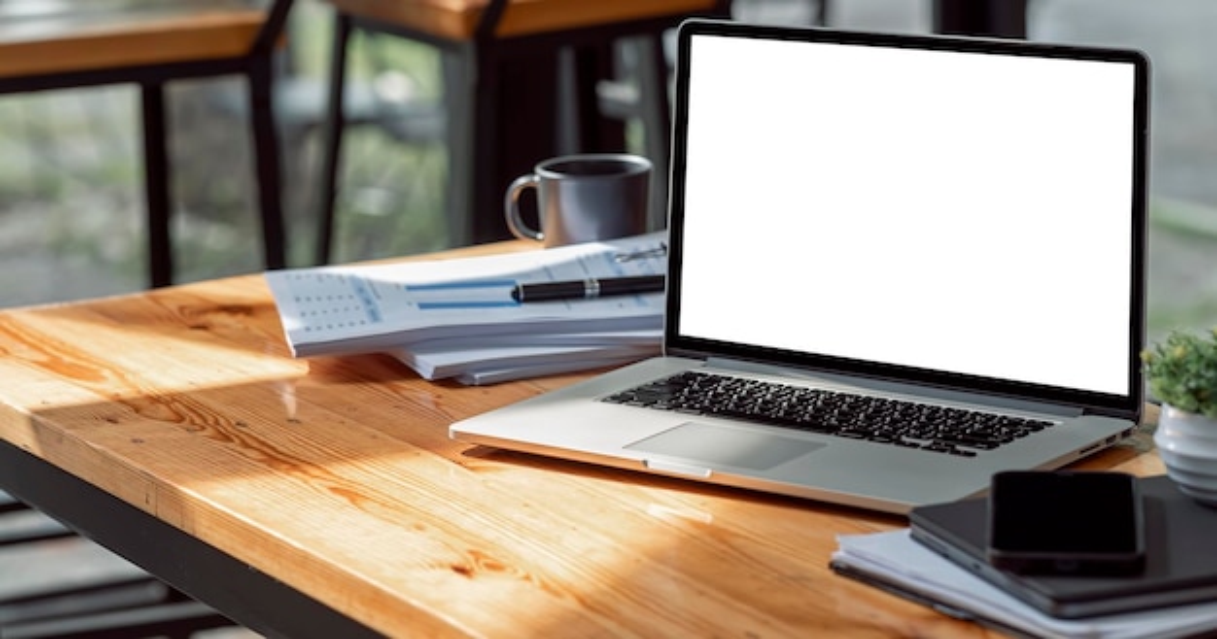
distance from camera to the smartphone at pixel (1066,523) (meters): 1.67
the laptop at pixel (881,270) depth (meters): 1.99
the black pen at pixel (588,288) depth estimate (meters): 2.21
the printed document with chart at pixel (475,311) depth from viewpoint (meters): 2.18
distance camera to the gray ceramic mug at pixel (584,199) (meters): 2.36
